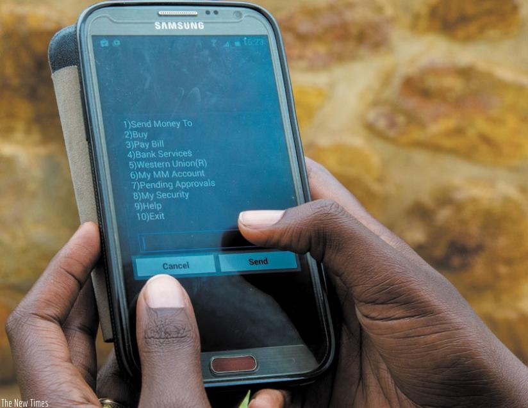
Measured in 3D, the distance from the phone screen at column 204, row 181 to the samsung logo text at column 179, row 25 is 0.06 m.
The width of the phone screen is 0.07 m.
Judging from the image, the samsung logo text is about 0.02 m long.
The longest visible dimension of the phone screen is 0.12 m.
